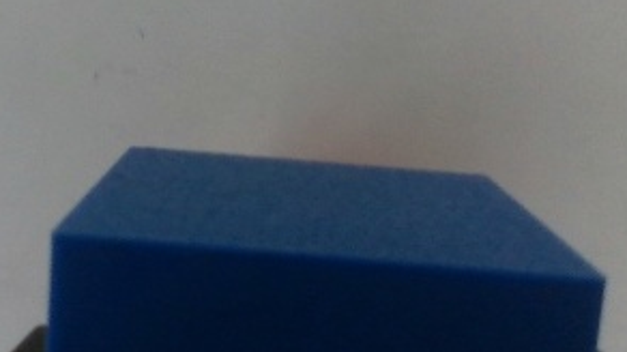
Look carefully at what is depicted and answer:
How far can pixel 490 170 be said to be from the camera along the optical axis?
27.7 centimetres

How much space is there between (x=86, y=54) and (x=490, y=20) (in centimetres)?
11.3

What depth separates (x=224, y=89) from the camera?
10.67 inches

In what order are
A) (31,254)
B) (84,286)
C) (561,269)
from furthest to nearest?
(31,254), (561,269), (84,286)

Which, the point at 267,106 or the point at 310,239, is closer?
the point at 310,239

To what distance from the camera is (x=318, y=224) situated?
0.446 feet

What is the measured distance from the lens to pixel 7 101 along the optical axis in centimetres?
26.6

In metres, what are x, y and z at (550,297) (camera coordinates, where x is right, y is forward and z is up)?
(0.029, 0.121, -0.015)

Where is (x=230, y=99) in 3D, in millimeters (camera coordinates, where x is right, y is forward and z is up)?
(-23, 271, 21)

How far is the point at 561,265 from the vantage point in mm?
132

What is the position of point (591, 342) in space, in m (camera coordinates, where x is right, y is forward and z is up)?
(0.032, 0.118, -0.019)

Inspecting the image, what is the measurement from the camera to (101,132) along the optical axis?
268mm

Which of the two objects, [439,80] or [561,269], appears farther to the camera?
[439,80]

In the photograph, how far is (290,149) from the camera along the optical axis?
27.3 cm

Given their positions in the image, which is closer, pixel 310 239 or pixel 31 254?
pixel 310 239

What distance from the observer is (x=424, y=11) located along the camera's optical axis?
274 millimetres

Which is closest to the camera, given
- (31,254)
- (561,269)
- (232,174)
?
(561,269)

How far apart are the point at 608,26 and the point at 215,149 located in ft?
0.376

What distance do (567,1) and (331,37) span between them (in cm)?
6.6

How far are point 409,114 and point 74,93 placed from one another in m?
0.094

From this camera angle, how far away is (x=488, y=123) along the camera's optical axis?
0.277 m

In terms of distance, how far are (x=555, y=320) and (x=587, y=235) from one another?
6.58 inches
